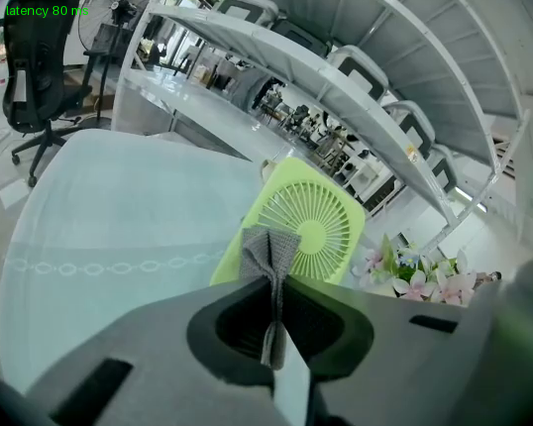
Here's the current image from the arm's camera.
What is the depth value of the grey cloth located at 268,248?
10.9 cm

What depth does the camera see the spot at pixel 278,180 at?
14.1 cm

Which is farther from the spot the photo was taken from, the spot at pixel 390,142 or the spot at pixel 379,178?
the spot at pixel 379,178

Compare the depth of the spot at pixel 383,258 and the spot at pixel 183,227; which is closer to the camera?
the spot at pixel 183,227

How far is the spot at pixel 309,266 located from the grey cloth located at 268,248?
6.5 cm

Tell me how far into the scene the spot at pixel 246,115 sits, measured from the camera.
92.3 cm

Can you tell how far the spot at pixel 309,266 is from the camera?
14.7 cm

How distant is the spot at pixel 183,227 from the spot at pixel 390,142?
70.5 cm

